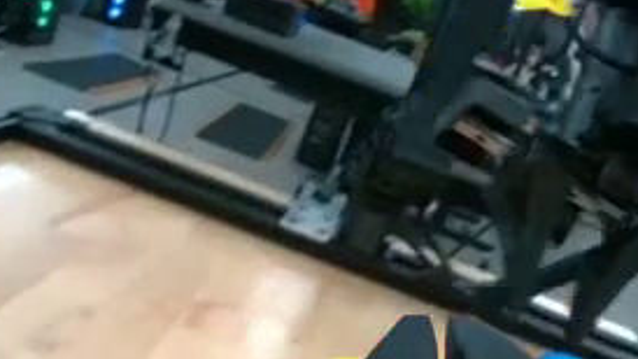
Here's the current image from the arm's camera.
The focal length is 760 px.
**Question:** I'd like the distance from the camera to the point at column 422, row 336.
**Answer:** The depth is 9.6 cm.

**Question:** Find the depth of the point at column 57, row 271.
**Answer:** Its depth is about 54.8 cm.

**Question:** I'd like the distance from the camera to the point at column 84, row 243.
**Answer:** Approximately 60.5 cm.

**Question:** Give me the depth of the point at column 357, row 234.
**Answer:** Depth: 75.9 cm.

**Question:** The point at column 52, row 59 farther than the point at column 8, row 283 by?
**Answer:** 433.0 cm, approximately.

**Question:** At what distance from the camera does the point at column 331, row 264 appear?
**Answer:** It's roughly 75.0 cm from the lens.

